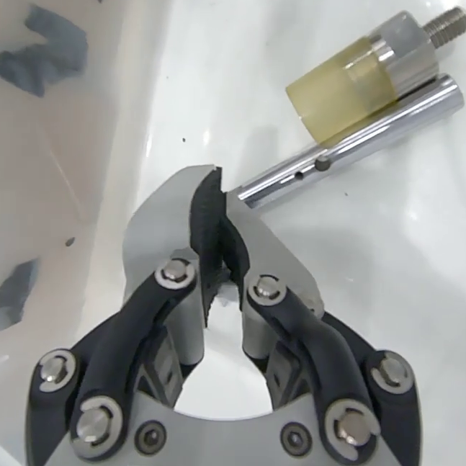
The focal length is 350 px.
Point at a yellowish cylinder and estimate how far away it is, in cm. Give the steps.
Location: (348, 86)
Opposite edges: (324, 62), (360, 120)
Size in pixels = sqrt((360 - 324)**2 + (120 - 62)**2) = 68 px
Real size ~ 2.5 cm
Depth = focal length * real size / size in pixels = 350 * 2.5 / 68 = 12.9 cm
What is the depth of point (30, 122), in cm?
13.7
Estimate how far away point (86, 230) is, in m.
0.187
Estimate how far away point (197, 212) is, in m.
0.111
